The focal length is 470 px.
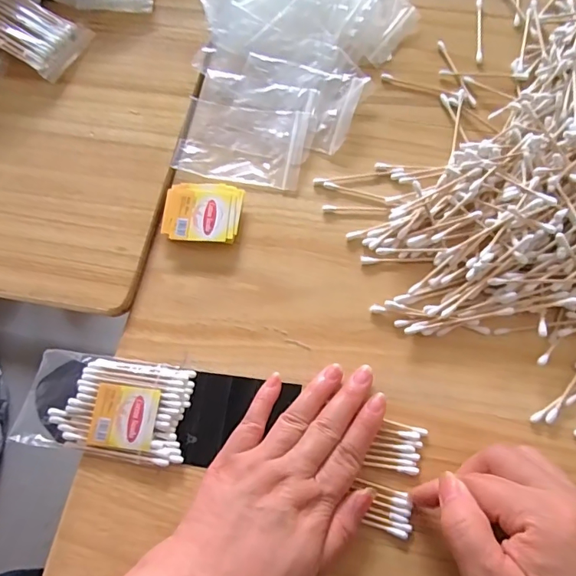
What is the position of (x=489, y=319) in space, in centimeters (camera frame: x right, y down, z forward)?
(13.8, 2.1, 31.8)

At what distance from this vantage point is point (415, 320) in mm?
323

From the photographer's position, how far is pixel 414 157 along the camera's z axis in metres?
0.377

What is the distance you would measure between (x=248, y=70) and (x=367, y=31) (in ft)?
0.354

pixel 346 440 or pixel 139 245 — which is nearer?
pixel 346 440

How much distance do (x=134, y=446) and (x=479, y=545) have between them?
0.677 feet

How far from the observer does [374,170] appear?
0.371 m

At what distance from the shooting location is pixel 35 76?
403 mm

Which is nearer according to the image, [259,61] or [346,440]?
[346,440]

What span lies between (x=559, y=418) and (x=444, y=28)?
1.094ft

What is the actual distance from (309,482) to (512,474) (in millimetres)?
110

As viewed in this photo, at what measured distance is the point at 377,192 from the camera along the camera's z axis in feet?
1.186

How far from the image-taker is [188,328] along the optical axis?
1.086ft

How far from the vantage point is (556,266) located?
31.2 centimetres

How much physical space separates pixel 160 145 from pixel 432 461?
310mm

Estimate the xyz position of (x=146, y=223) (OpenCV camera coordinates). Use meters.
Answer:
(-0.108, -0.049, 0.356)

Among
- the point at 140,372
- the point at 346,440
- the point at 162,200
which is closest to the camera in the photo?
the point at 346,440

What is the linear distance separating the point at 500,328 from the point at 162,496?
25.0cm

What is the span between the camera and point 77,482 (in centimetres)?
30.2

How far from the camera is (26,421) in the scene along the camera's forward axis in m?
0.317

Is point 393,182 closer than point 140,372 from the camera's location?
No

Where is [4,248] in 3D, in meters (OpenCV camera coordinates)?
(-0.214, -0.030, 0.352)

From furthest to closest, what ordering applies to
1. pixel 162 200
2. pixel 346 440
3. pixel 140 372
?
pixel 162 200 > pixel 140 372 > pixel 346 440
